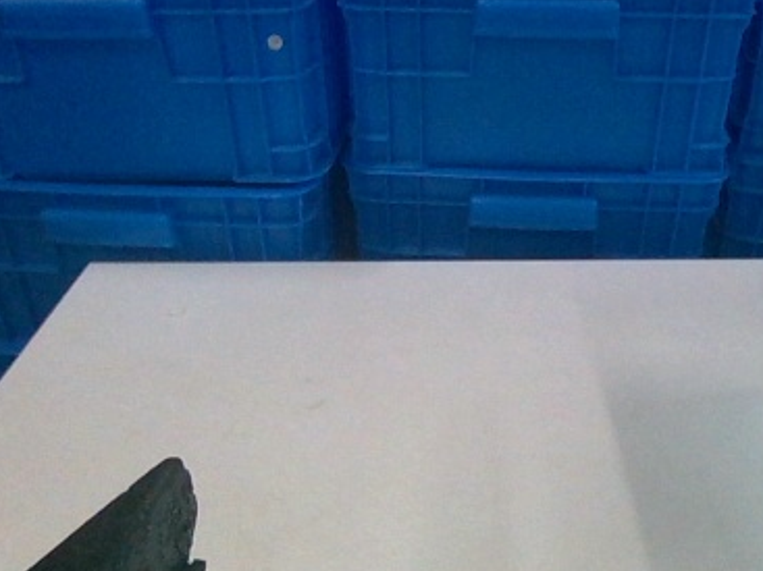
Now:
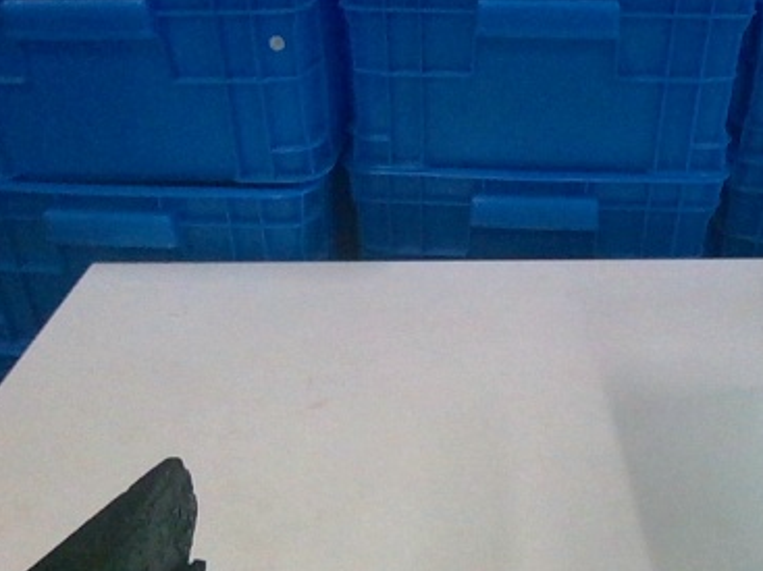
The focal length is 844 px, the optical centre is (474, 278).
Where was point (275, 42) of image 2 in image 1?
[273, 41]
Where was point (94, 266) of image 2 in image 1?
[91, 266]
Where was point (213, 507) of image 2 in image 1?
[212, 507]
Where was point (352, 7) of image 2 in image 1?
[350, 6]
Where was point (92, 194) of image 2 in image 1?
[90, 193]
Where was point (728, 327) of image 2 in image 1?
[727, 327]
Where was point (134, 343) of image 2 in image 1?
[131, 343]
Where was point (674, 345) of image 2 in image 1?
[673, 346]
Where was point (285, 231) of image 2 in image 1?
[284, 231]
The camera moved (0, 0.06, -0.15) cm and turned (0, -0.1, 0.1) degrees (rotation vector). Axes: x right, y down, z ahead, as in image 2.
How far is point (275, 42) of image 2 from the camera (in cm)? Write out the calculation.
Match in image 1: (273, 41)
Lens distortion: small
Corrected for the turn = (273, 41) rotated by (0, 0.1, -0.1) degrees = (274, 41)
Parallax in x = 274 − 275 = -1 px, too small to triangulate
Depth by eye ≈ 58.4 cm
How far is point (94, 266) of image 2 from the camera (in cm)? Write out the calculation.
Match in image 1: (91, 266)
Lens distortion: small
Corrected for the turn = (91, 266) rotated by (0, 0.1, -0.1) degrees = (93, 267)
Parallax in x = 93 − 94 = -1 px, too small to triangulate
Depth by eye ≈ 63.6 cm
